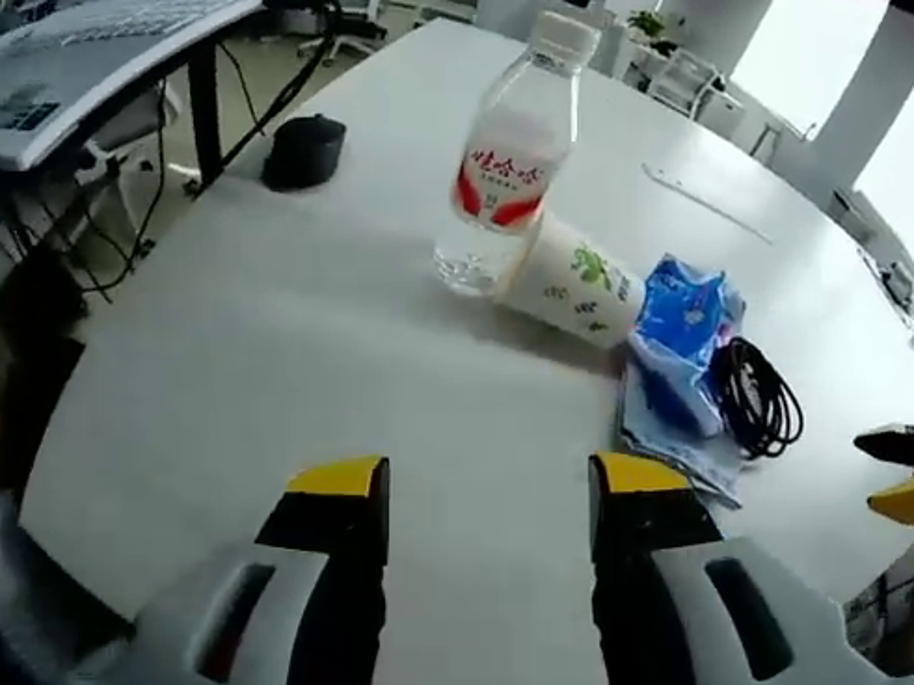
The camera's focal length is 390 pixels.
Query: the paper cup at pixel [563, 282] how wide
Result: 52 millimetres
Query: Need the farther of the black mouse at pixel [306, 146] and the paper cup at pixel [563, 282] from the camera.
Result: The black mouse
